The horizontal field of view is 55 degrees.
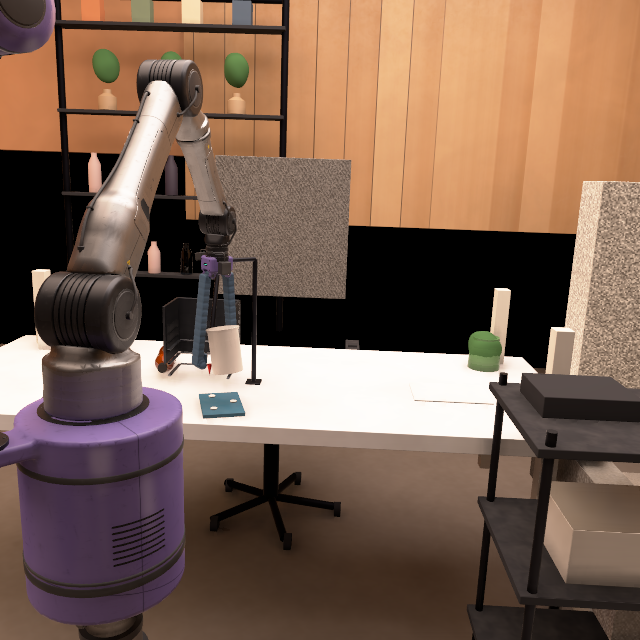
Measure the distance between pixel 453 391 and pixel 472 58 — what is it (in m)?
2.335

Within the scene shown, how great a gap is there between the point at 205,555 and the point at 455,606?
0.978 metres

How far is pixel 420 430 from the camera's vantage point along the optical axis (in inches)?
66.48

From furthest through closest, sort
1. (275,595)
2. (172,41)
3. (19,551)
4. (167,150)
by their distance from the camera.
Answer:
(172,41), (19,551), (275,595), (167,150)

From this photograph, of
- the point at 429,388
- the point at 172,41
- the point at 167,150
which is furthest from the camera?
the point at 172,41

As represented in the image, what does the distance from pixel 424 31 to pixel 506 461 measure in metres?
2.474

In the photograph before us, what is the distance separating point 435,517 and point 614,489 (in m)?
1.408

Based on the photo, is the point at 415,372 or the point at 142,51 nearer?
the point at 415,372

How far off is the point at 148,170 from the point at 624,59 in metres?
3.295

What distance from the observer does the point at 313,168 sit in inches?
105.36

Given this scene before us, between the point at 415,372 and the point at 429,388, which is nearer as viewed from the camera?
the point at 429,388

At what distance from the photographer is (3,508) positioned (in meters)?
2.718

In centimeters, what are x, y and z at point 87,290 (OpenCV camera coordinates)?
(-39.6, -5.0, 103.7)

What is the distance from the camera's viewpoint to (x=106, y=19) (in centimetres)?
355.8

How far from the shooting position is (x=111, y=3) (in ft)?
11.607

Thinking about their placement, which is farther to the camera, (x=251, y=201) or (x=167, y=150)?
(x=251, y=201)

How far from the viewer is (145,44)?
3578 millimetres

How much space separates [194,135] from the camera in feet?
4.759

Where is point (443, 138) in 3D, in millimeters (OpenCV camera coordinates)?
(731, -1074, 3604)

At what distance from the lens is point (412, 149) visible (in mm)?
3625

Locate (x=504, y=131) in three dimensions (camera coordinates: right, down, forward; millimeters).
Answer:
(1085, -1109, 3581)

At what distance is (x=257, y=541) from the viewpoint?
2.537 m

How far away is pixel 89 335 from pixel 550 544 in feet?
3.657
